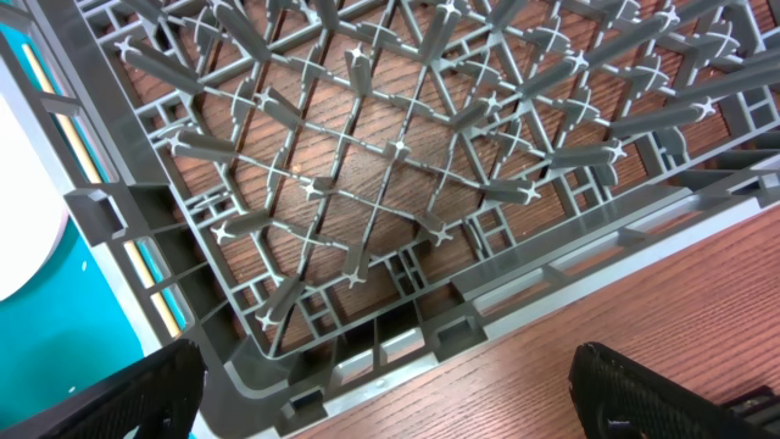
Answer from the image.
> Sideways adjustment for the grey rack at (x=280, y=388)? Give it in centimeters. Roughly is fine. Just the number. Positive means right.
-7
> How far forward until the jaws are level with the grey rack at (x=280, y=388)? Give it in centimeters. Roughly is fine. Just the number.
11
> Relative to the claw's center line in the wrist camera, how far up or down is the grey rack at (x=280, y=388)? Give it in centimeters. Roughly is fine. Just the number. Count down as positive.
13
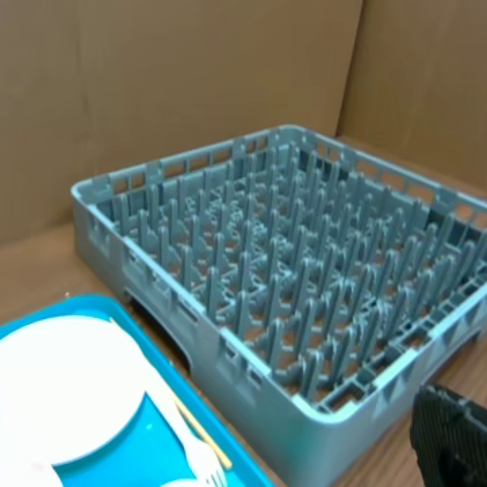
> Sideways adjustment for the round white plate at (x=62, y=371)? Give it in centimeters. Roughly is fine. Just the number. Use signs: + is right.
-16
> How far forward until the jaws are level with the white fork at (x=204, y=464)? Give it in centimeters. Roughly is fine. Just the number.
21
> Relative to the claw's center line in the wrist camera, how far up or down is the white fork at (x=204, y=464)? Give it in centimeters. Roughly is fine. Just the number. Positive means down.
29
